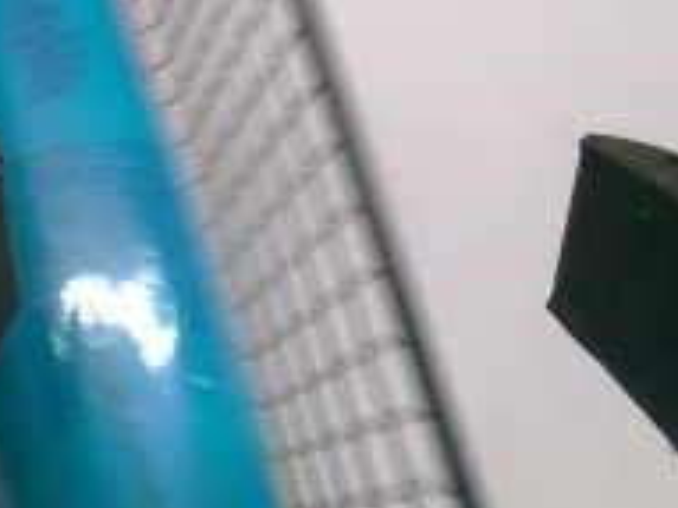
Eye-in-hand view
| the basket near (342, 342) camera range | 22 cm |
